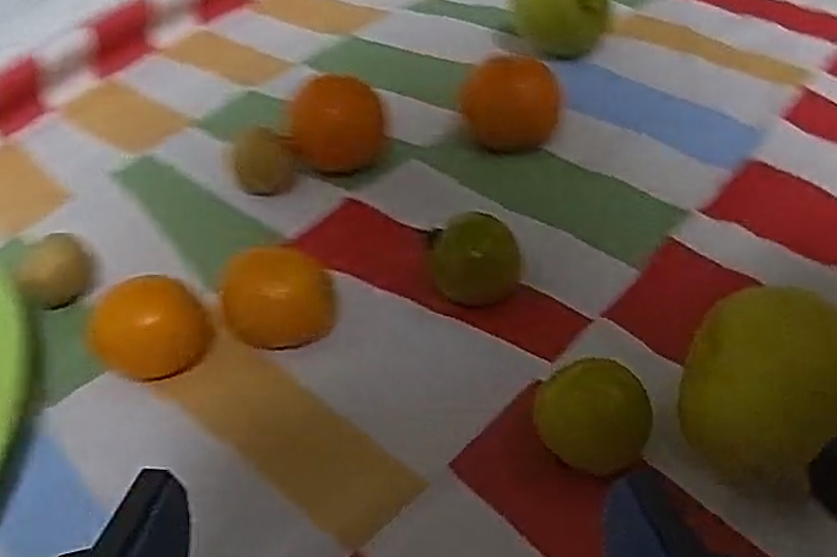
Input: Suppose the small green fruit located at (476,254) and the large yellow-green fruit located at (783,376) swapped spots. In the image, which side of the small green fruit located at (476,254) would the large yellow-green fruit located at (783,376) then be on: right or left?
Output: left
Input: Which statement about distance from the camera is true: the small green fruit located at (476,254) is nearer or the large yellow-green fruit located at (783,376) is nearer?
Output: the large yellow-green fruit is nearer
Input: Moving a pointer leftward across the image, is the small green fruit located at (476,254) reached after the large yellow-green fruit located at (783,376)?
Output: yes
